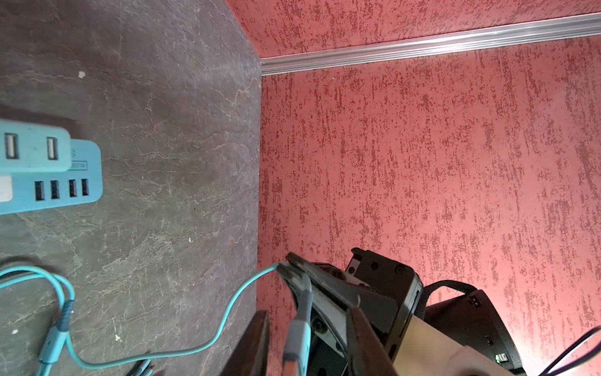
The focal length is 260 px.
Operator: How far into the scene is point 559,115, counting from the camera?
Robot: Depth: 593 millimetres.
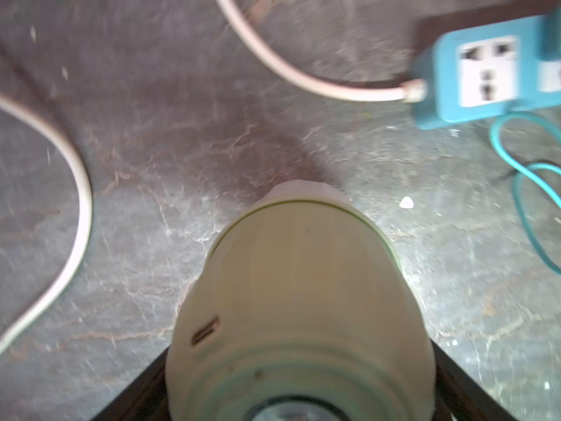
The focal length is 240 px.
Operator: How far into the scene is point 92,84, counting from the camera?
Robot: Depth: 180 millimetres.
